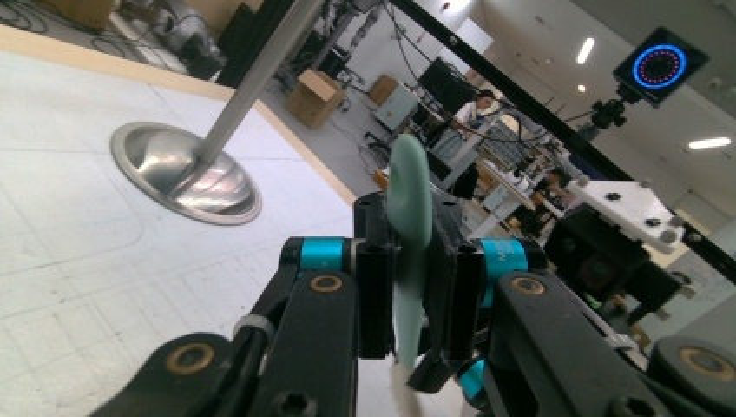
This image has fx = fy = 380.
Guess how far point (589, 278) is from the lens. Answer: Point (589, 278) sits about 189 mm away.
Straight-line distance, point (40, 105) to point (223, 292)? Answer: roughly 217 mm
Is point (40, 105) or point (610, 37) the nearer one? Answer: Point (40, 105), by the look of it.
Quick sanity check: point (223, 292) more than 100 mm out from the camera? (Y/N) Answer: Y
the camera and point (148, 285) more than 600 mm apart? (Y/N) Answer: N
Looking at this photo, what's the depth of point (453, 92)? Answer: It's about 3297 mm away.
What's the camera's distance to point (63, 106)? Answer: Roughly 321 mm from the viewpoint.
